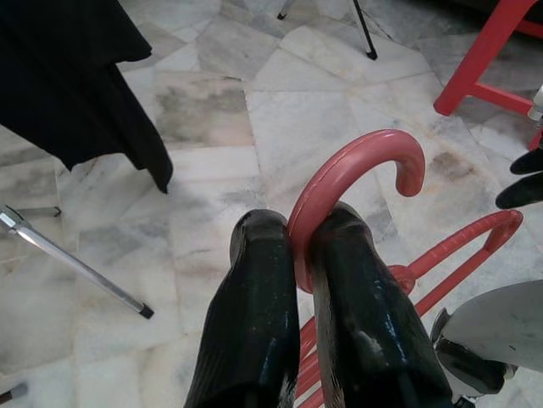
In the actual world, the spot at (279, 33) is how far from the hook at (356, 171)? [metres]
roughly 1.328 metres
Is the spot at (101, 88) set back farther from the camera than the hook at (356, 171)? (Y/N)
Y
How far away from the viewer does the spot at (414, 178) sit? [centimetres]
The depth is 10.1 centimetres.
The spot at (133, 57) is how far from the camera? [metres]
0.511 metres.
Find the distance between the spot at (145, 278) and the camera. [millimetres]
877 millimetres.
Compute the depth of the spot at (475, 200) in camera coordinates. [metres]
It's roughly 0.913 metres from the lens.
